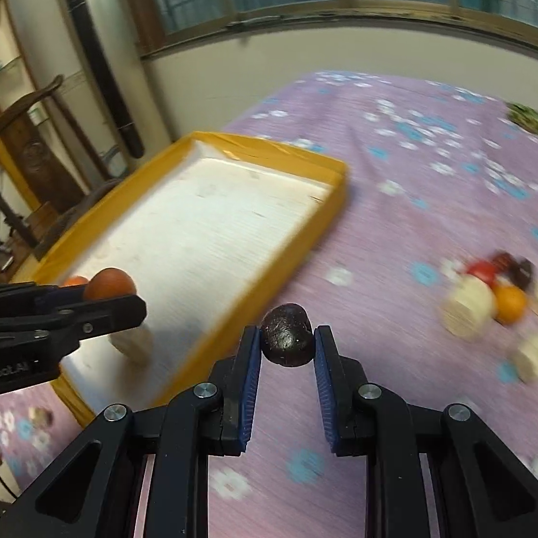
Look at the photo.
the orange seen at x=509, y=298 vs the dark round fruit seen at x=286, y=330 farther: the orange
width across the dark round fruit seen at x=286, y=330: 0.8 inches
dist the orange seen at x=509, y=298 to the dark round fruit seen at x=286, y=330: 6.5 inches
